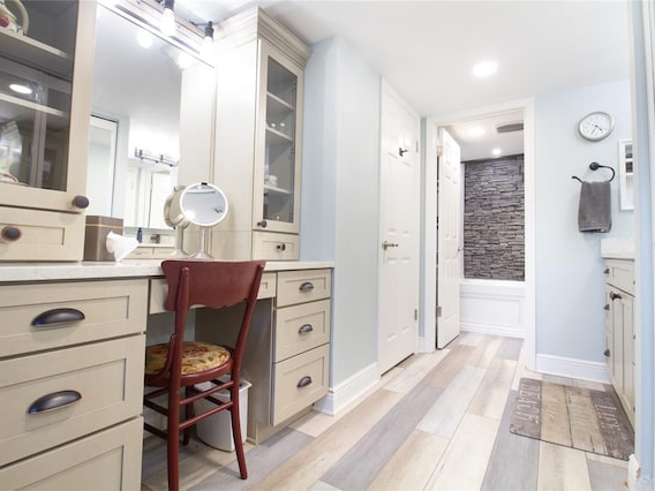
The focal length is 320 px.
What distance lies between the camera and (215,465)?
4.58ft

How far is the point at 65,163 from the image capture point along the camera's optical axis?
3.51 ft

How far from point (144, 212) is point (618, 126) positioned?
3365 mm

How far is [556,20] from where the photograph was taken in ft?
6.19

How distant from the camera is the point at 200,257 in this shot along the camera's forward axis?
5.36 feet

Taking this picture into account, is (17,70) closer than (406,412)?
Yes

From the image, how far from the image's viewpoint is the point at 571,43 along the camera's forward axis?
209 centimetres

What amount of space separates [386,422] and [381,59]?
7.68 feet

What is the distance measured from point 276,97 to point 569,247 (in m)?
2.52

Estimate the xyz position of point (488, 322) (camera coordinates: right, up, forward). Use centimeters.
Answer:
(194, -93, 394)

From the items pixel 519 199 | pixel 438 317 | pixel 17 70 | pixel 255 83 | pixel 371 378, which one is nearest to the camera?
pixel 17 70

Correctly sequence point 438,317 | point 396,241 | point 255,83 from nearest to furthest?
1. point 255,83
2. point 396,241
3. point 438,317

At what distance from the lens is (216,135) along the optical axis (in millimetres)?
1954

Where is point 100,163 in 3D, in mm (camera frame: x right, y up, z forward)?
(-1019, 370, 1451)

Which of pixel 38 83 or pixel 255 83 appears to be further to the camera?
pixel 255 83

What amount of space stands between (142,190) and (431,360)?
2600 mm

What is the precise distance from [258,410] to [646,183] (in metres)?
1.85

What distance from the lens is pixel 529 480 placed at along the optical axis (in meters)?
1.34

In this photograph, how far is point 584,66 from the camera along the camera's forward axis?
234cm

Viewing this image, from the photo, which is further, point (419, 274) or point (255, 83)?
point (419, 274)

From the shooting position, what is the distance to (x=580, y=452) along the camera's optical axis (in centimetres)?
154

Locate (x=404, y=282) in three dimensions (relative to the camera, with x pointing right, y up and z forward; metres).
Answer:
(0.67, -0.33, 2.85)

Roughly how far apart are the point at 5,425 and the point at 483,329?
419 cm
